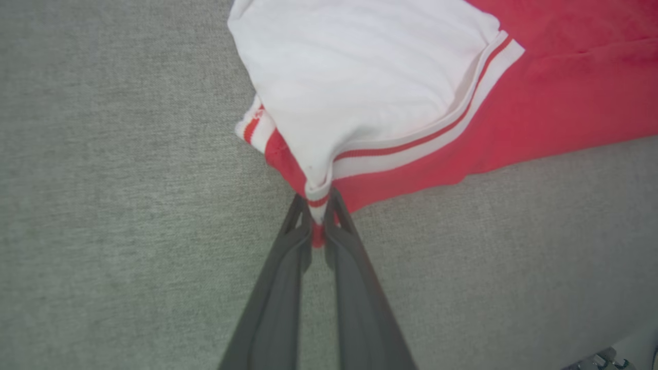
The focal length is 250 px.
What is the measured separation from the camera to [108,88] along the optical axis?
0.397 feet

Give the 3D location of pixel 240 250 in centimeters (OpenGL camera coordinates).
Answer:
(-4.2, -3.5, -11.9)

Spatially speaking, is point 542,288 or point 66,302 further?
point 542,288

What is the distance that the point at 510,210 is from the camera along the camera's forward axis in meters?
0.14

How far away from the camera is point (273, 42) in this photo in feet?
0.42

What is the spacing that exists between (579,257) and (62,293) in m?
0.28

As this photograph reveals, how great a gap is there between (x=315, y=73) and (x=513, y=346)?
186 mm

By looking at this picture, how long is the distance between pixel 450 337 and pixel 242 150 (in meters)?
0.15

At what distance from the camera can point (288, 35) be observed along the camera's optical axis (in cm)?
12.8

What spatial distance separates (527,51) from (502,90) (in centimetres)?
3.5

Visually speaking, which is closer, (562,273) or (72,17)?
(72,17)

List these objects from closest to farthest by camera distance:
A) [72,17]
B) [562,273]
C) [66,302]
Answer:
[66,302] < [72,17] < [562,273]

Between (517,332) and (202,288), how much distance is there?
17.1 cm

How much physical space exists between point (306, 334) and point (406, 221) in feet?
0.25

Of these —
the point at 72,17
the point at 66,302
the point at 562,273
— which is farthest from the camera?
the point at 562,273

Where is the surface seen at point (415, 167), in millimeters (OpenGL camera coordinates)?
(44, 4, -129)

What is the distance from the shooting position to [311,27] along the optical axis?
0.13 metres

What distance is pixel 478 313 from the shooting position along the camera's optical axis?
13.6 centimetres

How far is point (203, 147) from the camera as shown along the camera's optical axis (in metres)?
0.12

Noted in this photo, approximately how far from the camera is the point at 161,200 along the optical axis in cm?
11.7

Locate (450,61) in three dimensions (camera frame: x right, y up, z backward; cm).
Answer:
(6.7, 6.4, -13.9)

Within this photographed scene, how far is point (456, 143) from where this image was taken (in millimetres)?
133
